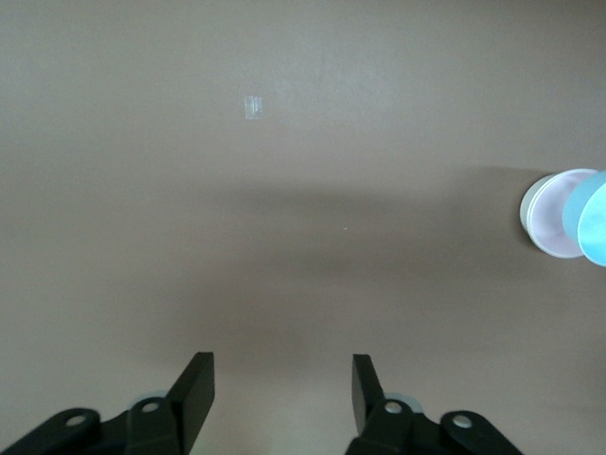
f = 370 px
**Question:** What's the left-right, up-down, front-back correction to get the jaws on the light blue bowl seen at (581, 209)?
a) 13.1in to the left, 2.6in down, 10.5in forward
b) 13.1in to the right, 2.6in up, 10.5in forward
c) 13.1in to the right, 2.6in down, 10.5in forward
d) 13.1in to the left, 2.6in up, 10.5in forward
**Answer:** b

